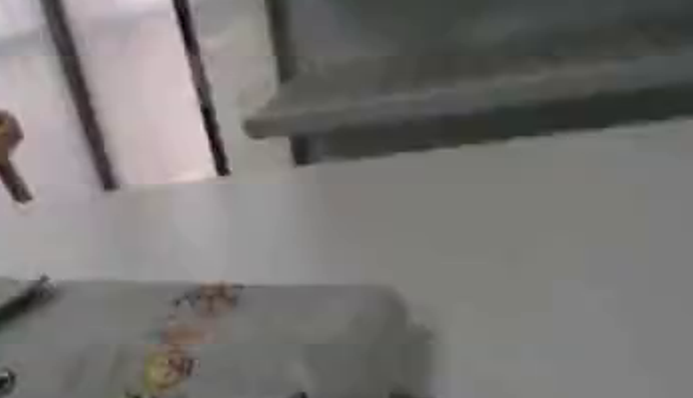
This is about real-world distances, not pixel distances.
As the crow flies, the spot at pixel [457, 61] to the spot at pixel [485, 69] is 109 millimetres.
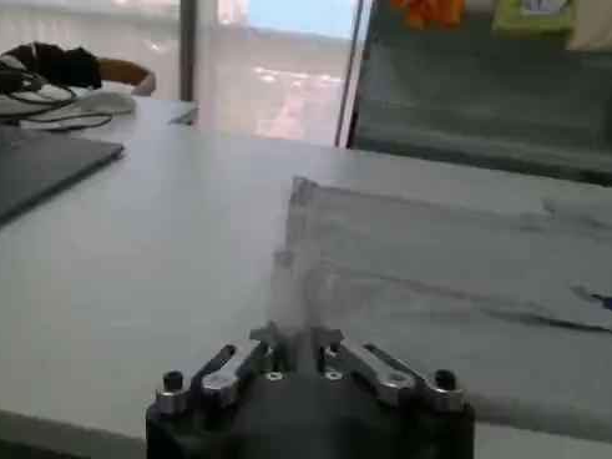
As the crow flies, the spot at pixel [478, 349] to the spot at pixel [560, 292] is 143 millimetres.
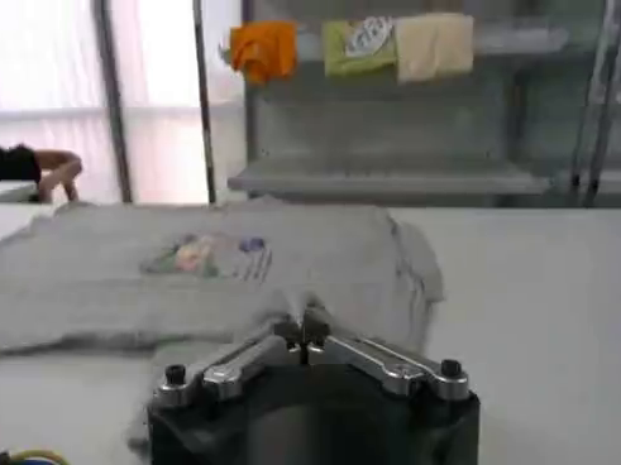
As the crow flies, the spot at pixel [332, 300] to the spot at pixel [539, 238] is 318 millimetres.
